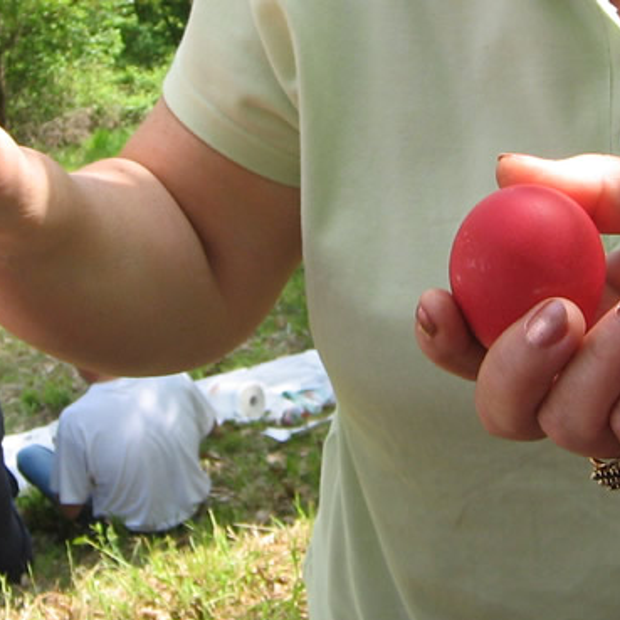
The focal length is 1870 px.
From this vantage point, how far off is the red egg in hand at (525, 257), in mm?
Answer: 562 millimeters
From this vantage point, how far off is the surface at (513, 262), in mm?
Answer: 561 millimeters
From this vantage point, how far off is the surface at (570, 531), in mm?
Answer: 605 millimeters
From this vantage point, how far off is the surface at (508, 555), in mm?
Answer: 614 millimeters
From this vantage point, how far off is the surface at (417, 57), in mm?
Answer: 604 millimeters
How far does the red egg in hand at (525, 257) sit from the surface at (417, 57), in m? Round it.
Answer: 0.08 meters
